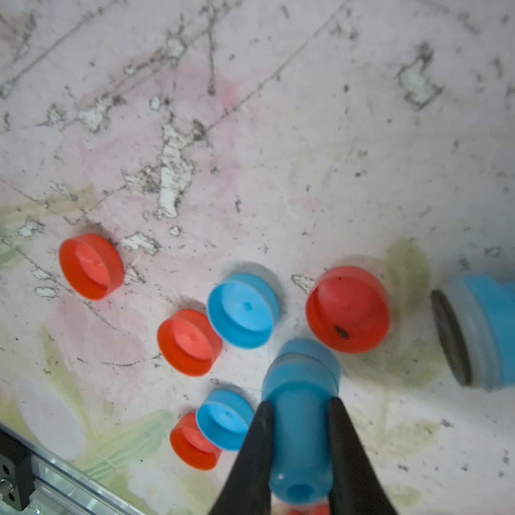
Prompt: What's the grasp width for the blue cap @ 243,310? [mm] No need to be exact. Number only.
Response: 26

Prompt: How wide do my fingers need to spread to hold the large red cap @ 347,310? [mm] No need to be exact. Number only.
Response: 27

Prompt: Estimate how far the blue stamp @ 301,379 lies from the large red cap @ 347,310 in the physical scene. [mm] No need to be exact. Number only.
Response: 26

Prompt: Find the depth of the large red cap @ 347,310. [mm] No need to be exact. Number only.
Response: 96

